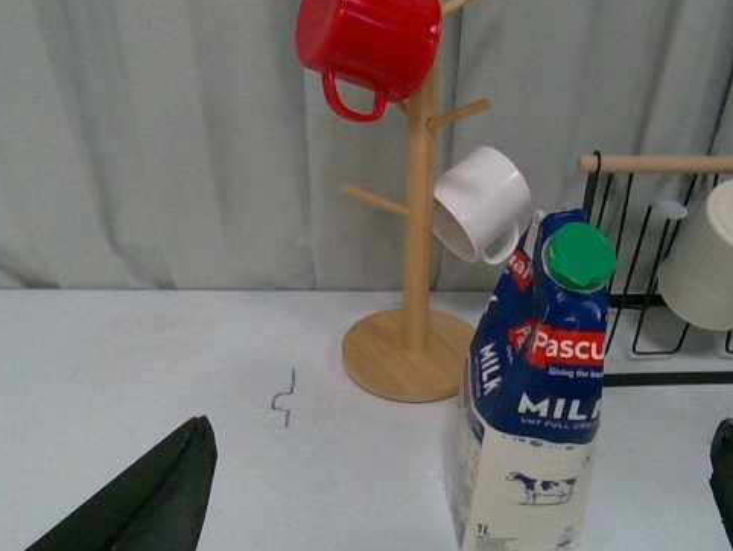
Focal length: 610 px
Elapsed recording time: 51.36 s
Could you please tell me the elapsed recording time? 51.36 s
The spot at pixel (224, 299): more than 47 inches from the lens or not? Write 1 for yes and 0 for no. 0
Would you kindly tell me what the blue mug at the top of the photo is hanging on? The mug at the top is red, not blue, and it hangs on a wooden stand.
Is the milk located at (534, 393) in excess of 23 inches from the lens? Write 1 for yes and 0 for no. 0
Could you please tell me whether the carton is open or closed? Closed, with its cap on
What's the as-the-crow-flies distance from the milk located at (534, 393) to the spot at pixel (60, 0)? Round it. Say it as you would aloud. Eighteen inches
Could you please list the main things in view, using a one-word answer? One word can't cover them all: mugs, a wooden mug stand, a milk carton, a wire rack, a curtain and a white tabletop.
